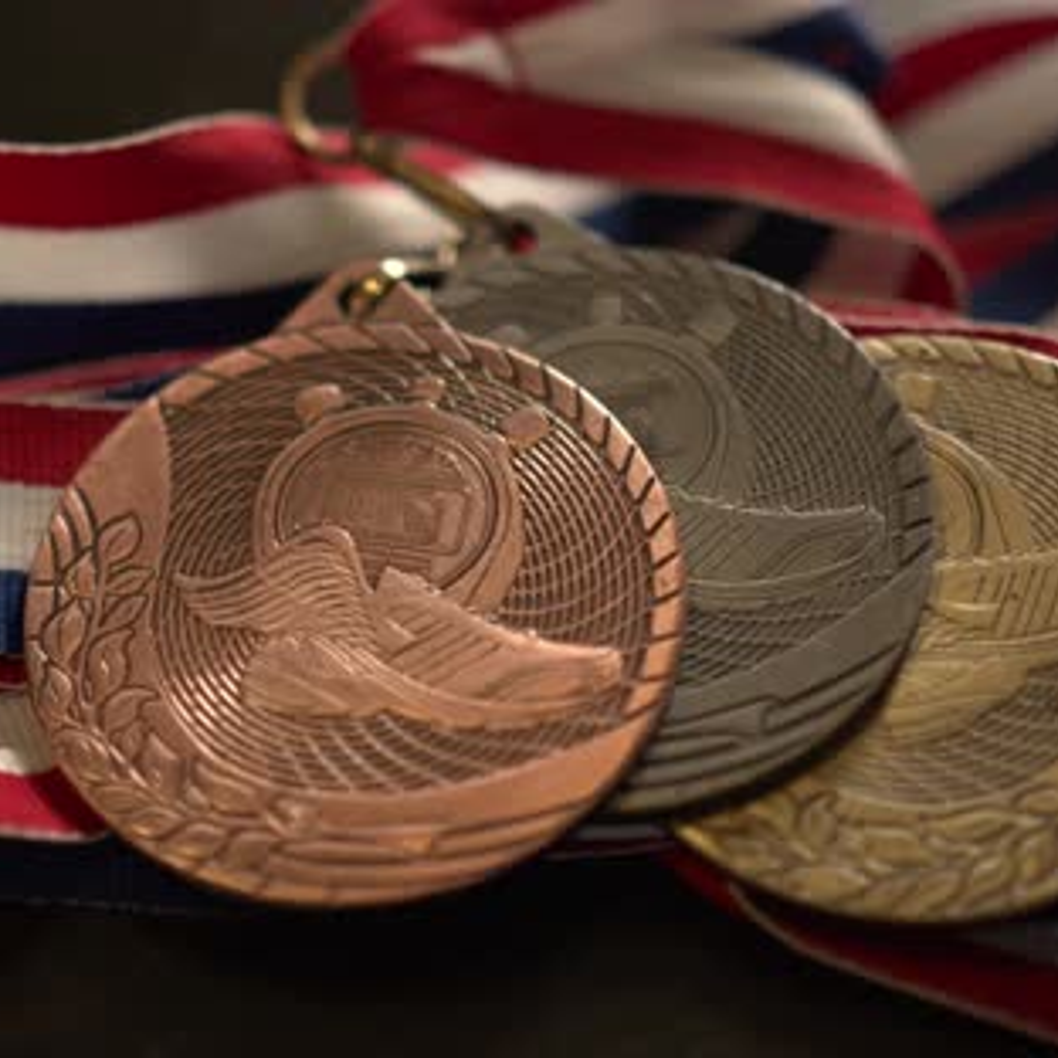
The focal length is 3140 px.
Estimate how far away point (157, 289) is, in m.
0.29
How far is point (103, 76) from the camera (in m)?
0.33
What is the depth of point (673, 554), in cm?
23.8
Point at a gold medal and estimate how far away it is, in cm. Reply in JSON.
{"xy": [1025, 662], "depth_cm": 23.8}
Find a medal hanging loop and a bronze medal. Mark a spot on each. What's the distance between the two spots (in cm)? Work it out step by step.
Medal hanging loop: pixel (384, 154), depth ≈ 29.8 cm
Bronze medal: pixel (354, 608), depth ≈ 24.1 cm
Offset across the image ≈ 4.2 cm
Depth offset = 29.8 - 24.1 = 5.7 cm
Distance = √(offset across the image² + depth offset²) = √(4.2² + 5.7²) = 7.1 cm
